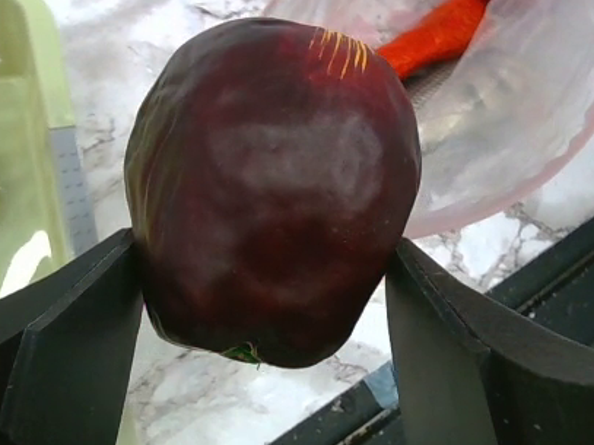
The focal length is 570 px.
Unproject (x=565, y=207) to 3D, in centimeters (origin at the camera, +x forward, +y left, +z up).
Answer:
(42.6, -19.9, 1.1)

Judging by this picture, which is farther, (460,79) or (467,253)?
(467,253)

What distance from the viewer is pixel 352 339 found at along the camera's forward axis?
351mm

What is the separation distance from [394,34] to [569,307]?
0.757 ft

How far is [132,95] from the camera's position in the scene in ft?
1.049

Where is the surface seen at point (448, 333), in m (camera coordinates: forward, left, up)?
(0.090, -0.023, -0.017)

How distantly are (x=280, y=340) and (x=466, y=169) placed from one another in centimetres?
27.5

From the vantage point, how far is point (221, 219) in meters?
0.112

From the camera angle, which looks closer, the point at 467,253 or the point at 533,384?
the point at 533,384

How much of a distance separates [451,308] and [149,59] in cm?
27.8

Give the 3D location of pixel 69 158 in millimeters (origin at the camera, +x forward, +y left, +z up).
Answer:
(225, 91, 26)

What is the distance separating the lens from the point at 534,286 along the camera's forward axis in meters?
0.407

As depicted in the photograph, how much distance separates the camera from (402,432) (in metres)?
0.357

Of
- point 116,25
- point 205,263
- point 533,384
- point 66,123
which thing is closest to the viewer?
point 533,384

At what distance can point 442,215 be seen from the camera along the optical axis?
37.0cm

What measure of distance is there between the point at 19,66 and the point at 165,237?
21.8cm

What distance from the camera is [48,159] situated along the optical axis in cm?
24.5

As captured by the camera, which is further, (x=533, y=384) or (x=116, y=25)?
(x=116, y=25)

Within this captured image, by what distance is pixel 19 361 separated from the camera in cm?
7.9

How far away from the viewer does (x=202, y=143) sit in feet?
0.368

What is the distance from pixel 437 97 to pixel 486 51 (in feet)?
0.164

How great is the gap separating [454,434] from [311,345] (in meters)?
0.042

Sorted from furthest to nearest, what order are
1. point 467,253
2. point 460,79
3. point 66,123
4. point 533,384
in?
point 467,253 > point 460,79 > point 66,123 > point 533,384
